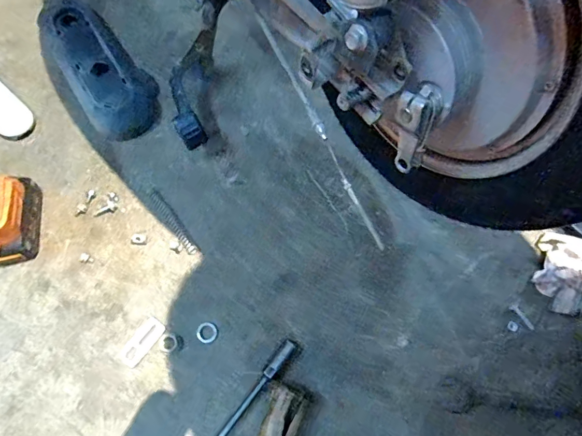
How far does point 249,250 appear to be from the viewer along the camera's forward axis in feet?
1.807

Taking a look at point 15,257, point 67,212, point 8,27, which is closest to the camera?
point 15,257

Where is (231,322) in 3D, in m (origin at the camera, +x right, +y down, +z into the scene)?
(-0.077, 0.136, 0.510)

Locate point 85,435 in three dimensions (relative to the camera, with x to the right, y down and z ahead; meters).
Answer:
(-0.237, 0.251, 0.446)

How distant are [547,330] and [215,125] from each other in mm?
559

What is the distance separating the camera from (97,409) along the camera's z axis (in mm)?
457

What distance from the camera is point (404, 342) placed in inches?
20.59

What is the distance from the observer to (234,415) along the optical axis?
0.464 m

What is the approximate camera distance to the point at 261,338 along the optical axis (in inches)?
19.86

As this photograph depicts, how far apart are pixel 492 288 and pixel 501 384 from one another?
0.126 metres

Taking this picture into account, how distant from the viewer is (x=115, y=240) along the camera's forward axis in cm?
53.4

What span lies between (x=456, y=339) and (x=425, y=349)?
47 millimetres

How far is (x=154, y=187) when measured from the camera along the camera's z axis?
57.7 cm

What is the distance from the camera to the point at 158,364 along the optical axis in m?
0.479

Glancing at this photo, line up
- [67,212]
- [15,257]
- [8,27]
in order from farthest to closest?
1. [8,27]
2. [67,212]
3. [15,257]

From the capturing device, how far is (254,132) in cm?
63.3

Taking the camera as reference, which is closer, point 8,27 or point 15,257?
point 15,257

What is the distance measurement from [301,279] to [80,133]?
1.330 ft

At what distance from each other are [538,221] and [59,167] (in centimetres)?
61.2

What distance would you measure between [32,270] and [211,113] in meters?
0.344

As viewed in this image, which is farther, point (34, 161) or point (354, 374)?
point (34, 161)

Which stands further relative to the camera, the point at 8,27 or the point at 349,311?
the point at 8,27

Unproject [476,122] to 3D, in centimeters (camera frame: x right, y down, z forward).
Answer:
(17.0, -8.8, 37.5)
